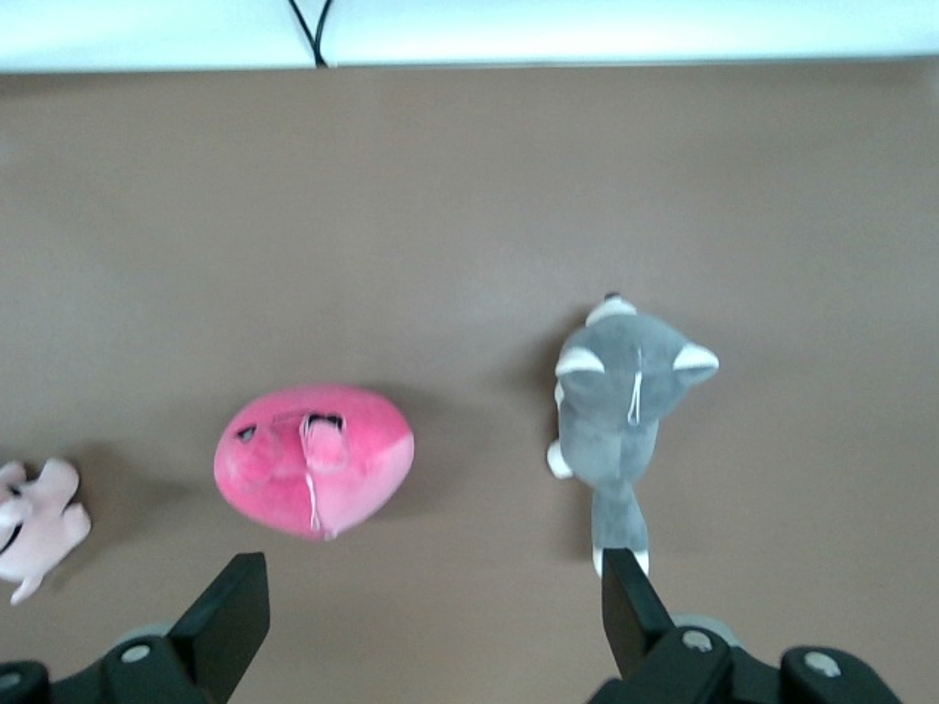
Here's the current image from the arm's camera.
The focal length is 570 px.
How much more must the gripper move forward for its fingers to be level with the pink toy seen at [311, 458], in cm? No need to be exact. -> Still 29 cm.
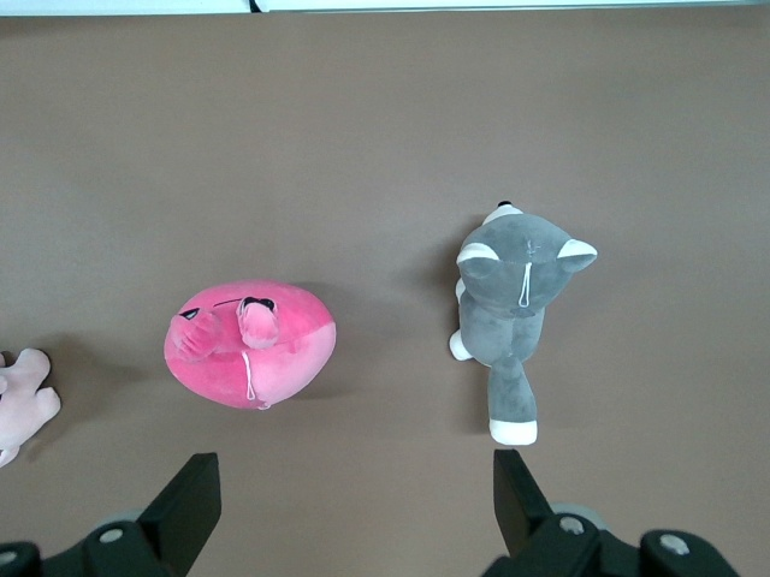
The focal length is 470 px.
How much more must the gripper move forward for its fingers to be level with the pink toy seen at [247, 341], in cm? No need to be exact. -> Still 27 cm.
